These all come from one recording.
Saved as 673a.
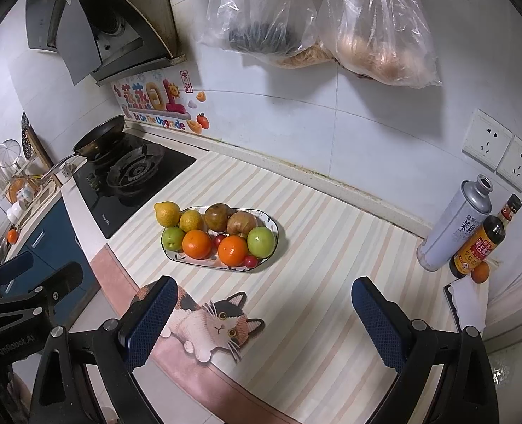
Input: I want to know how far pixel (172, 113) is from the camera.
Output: 29.6 inches
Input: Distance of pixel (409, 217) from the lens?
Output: 17.1 inches
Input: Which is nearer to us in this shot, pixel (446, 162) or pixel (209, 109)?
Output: pixel (446, 162)
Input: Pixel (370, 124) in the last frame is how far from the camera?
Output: 14.4 inches
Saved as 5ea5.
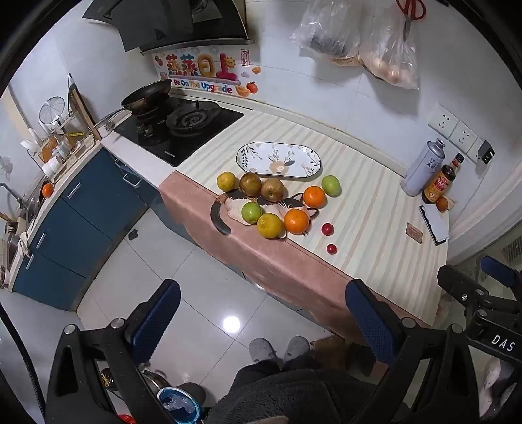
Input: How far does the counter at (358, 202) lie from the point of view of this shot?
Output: 22.8 inches
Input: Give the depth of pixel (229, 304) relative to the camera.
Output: 46.1 inches
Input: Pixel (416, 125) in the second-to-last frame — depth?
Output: 11.8 inches
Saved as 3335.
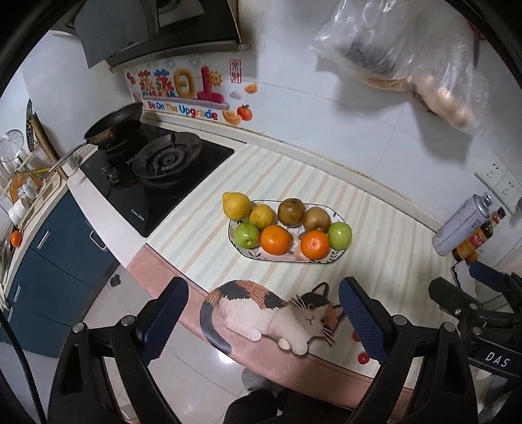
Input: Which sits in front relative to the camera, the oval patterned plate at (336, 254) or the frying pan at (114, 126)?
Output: the oval patterned plate
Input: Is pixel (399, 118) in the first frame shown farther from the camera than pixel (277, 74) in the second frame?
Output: no
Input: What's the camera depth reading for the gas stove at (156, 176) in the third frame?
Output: 20.1 inches
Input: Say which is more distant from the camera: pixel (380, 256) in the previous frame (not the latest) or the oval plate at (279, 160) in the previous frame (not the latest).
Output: the oval plate at (279, 160) in the previous frame (not the latest)
